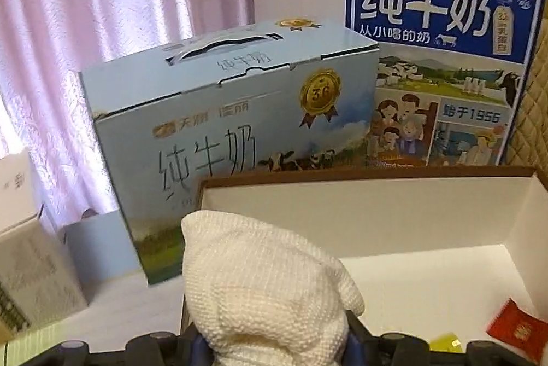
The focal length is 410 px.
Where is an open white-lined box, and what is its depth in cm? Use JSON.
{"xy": [426, 210], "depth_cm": 39.8}
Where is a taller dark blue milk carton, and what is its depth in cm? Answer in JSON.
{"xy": [443, 35], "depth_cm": 40.0}
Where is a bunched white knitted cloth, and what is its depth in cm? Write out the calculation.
Location: (274, 303)
Edges: (190, 319), (346, 319)
Size in the image = 346 − 190 = 156 px
Real size ≈ 5.0 cm
Depth = focal length × real size / size in the image = 410 × 5.0 / 156 = 13.1 cm
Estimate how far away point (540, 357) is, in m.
0.33
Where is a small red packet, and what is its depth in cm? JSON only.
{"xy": [519, 328], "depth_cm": 33.9}
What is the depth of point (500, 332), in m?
0.35
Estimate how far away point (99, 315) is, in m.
0.39
